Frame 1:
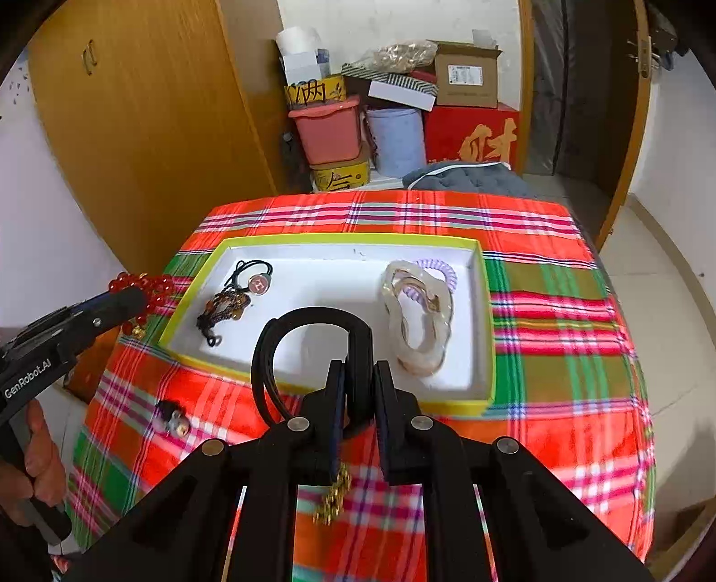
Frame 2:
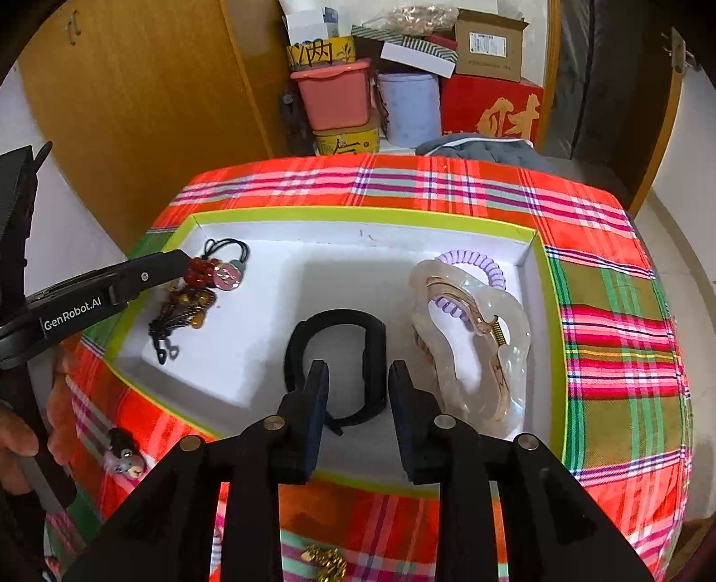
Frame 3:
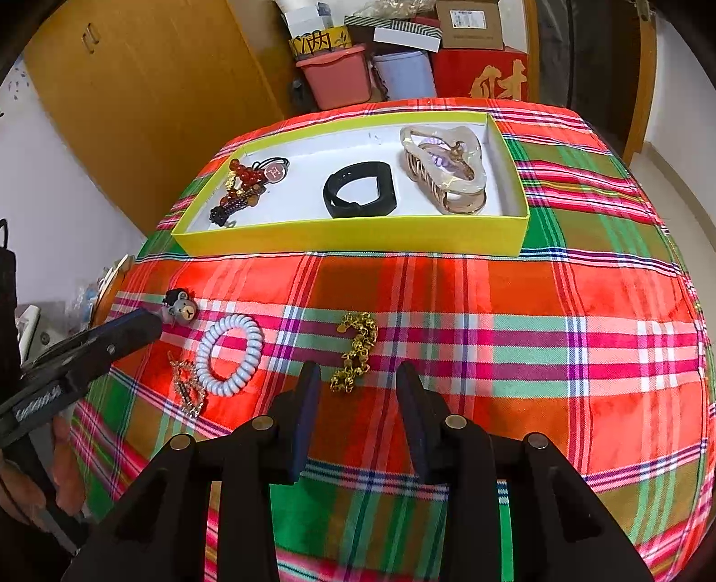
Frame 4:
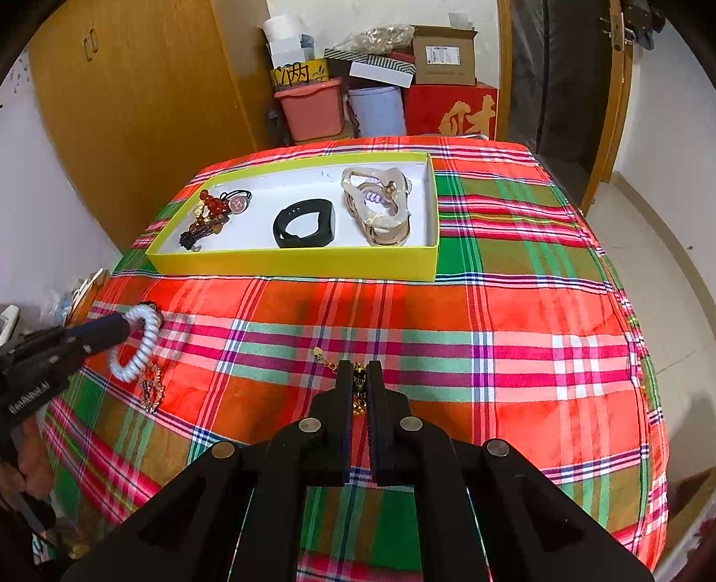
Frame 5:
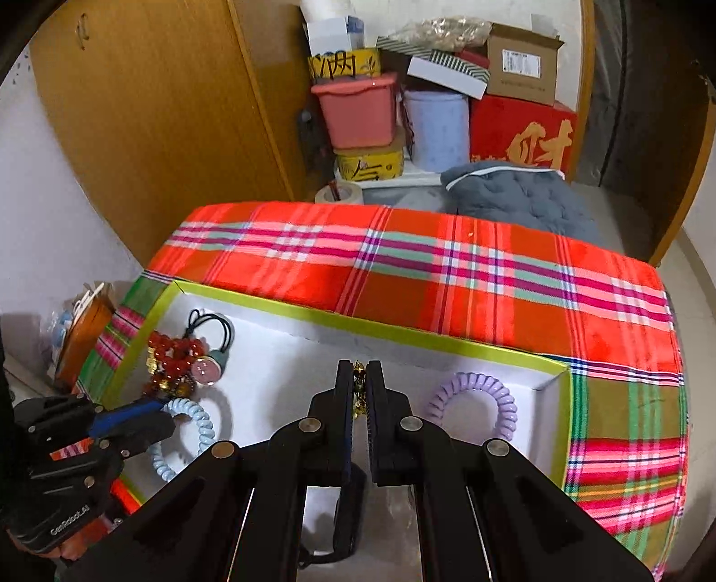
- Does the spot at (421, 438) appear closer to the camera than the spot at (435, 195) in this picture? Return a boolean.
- true
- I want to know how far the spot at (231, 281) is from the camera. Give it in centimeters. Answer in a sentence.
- The spot at (231, 281) appears at a camera distance of 22.8 centimeters.
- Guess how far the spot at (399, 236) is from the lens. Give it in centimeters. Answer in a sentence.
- The distance from the camera to the spot at (399, 236) is 22.6 centimeters.
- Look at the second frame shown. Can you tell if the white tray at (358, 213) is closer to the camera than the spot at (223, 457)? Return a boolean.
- false
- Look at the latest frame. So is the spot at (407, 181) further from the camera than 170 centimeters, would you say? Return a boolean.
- false
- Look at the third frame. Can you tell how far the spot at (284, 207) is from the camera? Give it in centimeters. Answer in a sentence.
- The spot at (284, 207) is at a depth of 23.2 centimeters.
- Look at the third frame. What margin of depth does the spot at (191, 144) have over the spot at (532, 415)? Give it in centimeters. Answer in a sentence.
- With the spot at (532, 415) set to zero depth, the spot at (191, 144) sits at 53.2 centimeters.
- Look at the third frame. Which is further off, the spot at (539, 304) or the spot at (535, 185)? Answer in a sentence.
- For the spot at (539, 304) versus the spot at (535, 185), the deeper object is the spot at (535, 185).
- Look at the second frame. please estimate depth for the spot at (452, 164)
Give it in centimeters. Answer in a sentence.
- The spot at (452, 164) is at a depth of 25.5 centimeters.
